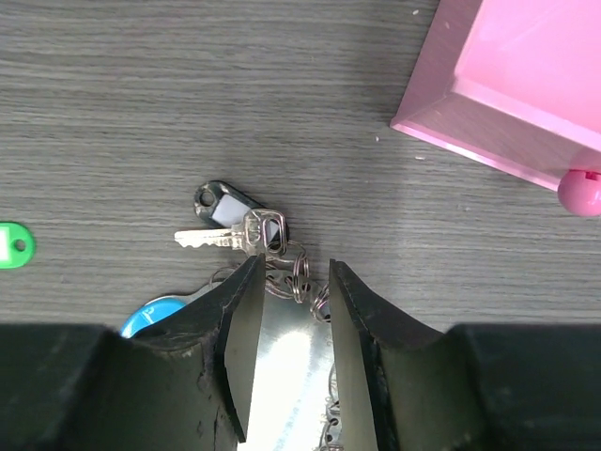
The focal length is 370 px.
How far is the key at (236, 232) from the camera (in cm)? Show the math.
Real span ~ 5.1 cm
Endpoints: (176, 232), (285, 232)
Apparent span = 285 - 176 = 109 px
Depth = focal length * real span / apparent span = 370 * 5.1 / 109 = 17.3 cm
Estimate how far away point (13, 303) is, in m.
0.178
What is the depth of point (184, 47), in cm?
16.3
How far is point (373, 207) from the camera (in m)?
0.171
